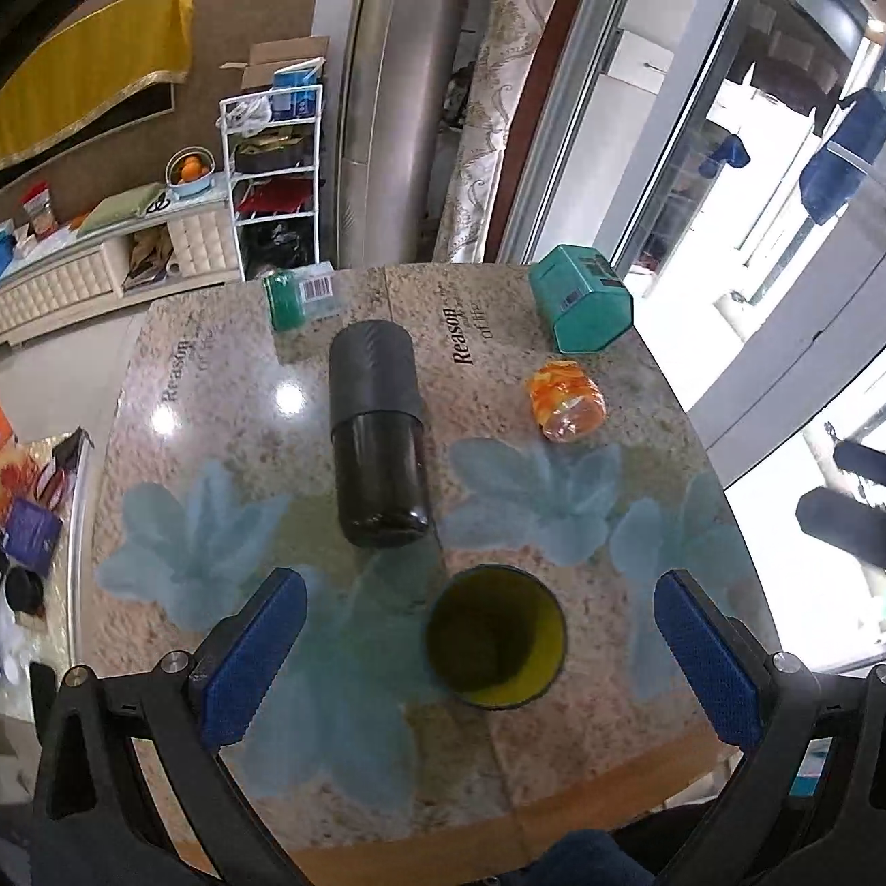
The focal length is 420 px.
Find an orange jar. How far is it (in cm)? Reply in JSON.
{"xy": [566, 399], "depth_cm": 36.0}
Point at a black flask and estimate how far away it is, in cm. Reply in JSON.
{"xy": [377, 437], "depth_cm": 29.1}
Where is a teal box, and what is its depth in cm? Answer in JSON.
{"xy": [581, 300], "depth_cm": 40.3}
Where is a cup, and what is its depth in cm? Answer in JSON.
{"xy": [497, 639], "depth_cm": 28.9}
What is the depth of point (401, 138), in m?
1.061
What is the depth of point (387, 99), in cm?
91.8
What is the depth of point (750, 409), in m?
0.642
